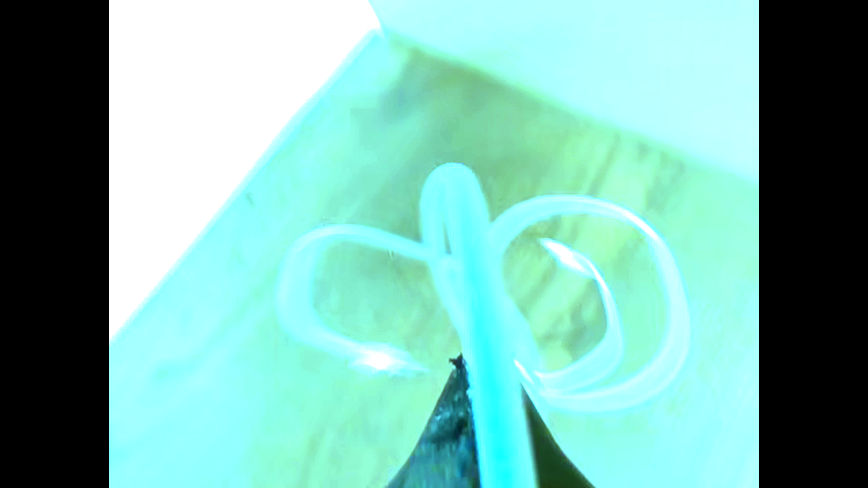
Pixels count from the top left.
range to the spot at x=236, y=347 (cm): 38.3
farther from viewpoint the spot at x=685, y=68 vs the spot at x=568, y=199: spot at x=568, y=199
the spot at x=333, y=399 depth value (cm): 34.0
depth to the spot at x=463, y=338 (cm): 32.6
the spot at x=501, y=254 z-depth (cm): 34.0
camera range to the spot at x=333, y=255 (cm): 38.8
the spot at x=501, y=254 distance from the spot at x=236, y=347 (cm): 23.5
